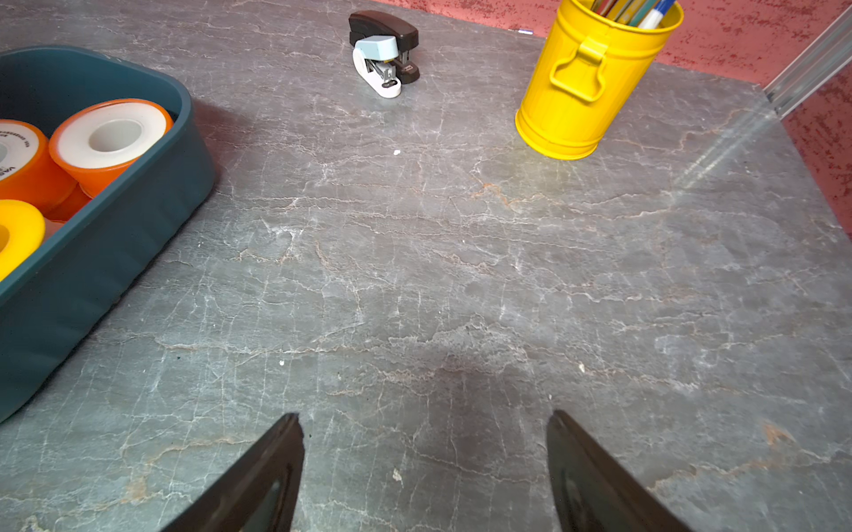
Moving forward 90 millimetres along where it's aimed, does the hand stay short of the orange-sided tape roll near (x=104, y=137)?

Yep.

What's the along-axis gap between the gripper tips and the dark teal storage box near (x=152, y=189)? No need to be exact. Reply in plain English.

The approach-axis offset between the TCP and the dark teal storage box is 127 millimetres.

In this picture, the orange-sided tape roll near (x=104, y=137) is left of the gripper or right? Reply in plain English.

From the hand's current position, the orange-sided tape roll near (x=104, y=137) is to the left.

